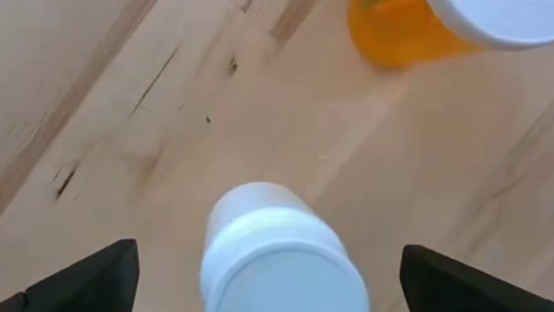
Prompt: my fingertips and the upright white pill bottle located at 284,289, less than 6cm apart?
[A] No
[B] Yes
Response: B

